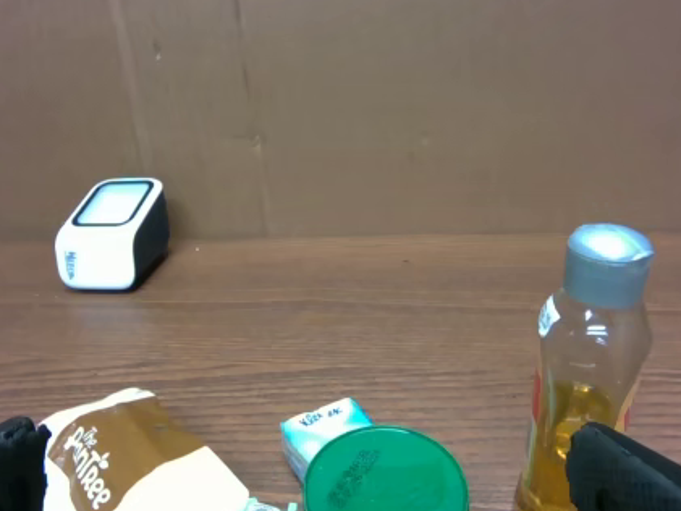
### What's the distance to pixel (123, 178) from the camera position? Use centimetres. Tell me briefly.
60.2 cm or so.

### What's the distance to pixel (228, 393) from the camera position? Use centimetres. Tell me briefly.
39.1 cm or so.

### What's the distance to pixel (529, 57) from the camera position? Use centimetres. Tell me briefly.
53.4 cm or so.

### What's the distance to pixel (447, 156) from the camera position? Use centimetres. Tell me briefly.
58.6 cm or so.

### What's the distance to pixel (194, 211) from the camera position? Use centimetres. Tell me briefly.
65.2 cm or so.

### What's the distance to pixel (267, 135) from the camera position? Use centimetres. Tell me briefly.
60.1 cm or so.

### What depth would a depth sensor at the camera report for pixel (521, 186)? Use centimetres. Tell me briefly.
Maybe 58.9 cm.

